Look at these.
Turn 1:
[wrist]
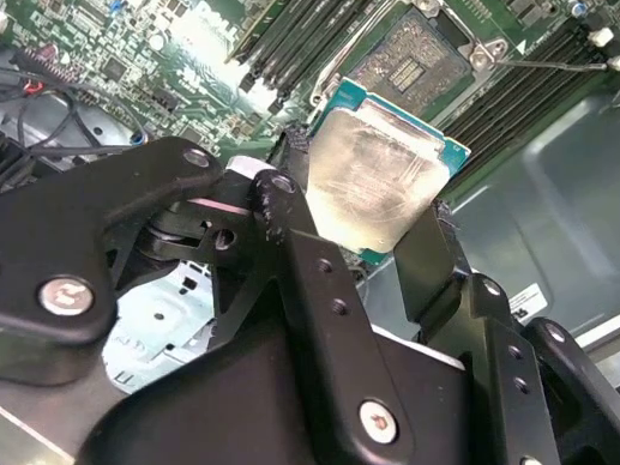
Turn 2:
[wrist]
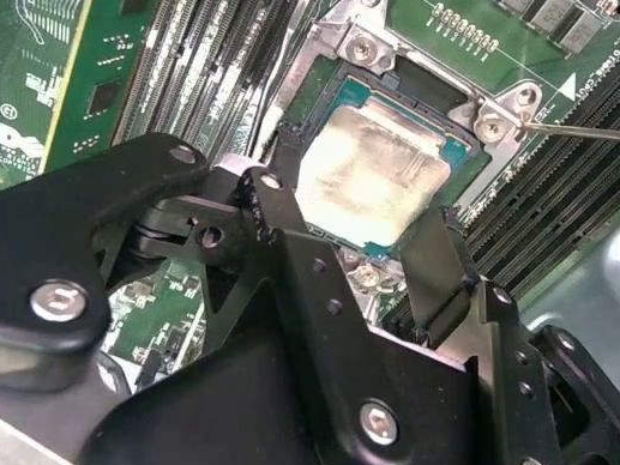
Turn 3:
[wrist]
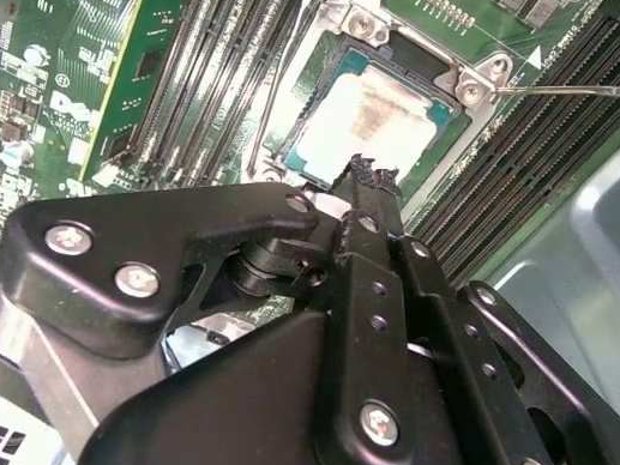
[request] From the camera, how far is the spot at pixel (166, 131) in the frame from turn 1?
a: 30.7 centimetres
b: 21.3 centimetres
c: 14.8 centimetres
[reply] a
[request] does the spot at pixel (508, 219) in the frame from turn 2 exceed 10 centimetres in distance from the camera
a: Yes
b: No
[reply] a
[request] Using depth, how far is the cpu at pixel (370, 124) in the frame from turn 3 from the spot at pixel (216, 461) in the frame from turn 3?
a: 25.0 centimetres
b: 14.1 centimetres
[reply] b
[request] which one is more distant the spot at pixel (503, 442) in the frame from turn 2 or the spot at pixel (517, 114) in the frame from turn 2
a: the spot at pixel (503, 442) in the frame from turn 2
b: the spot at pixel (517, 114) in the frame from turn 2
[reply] b
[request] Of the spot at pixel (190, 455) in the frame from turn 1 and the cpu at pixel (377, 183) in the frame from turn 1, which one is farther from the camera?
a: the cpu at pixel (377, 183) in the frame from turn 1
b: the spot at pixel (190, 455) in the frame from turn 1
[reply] a
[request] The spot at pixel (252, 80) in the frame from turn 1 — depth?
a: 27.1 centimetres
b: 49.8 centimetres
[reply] a
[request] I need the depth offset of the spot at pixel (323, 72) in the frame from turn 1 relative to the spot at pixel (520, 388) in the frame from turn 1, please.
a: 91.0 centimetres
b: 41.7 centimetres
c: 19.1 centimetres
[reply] c
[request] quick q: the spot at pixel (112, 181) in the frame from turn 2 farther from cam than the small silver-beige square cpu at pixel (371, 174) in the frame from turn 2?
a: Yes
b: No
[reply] b
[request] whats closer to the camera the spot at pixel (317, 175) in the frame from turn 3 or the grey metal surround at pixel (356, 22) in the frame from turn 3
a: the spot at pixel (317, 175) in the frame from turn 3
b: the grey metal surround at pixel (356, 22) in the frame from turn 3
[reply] b
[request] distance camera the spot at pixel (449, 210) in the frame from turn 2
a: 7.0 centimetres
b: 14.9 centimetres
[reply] b
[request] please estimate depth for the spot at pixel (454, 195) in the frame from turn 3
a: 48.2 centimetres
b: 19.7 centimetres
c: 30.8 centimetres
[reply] b
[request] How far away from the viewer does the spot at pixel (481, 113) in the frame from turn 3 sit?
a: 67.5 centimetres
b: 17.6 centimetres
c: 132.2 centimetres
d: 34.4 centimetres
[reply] b
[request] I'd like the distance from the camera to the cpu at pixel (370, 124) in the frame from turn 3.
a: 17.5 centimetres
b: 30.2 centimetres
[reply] a
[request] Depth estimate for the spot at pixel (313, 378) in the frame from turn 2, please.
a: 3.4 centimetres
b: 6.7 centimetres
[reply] b
